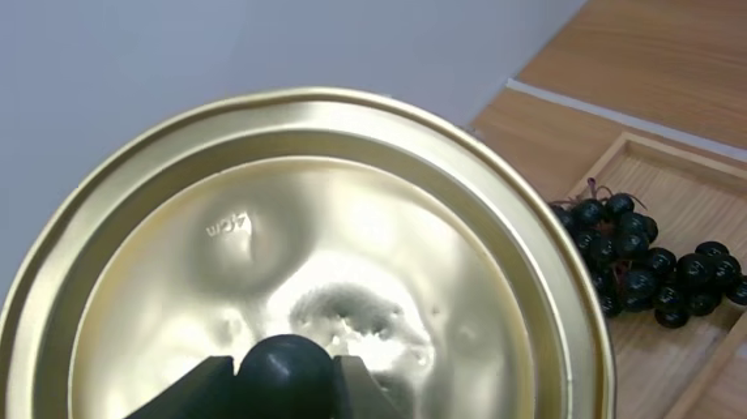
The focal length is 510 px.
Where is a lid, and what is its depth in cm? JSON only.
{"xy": [338, 218], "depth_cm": 15.0}
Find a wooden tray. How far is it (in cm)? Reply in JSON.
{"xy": [692, 192], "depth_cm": 41.6}
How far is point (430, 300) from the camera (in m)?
0.14
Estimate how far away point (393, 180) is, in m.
0.15
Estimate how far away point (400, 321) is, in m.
0.14
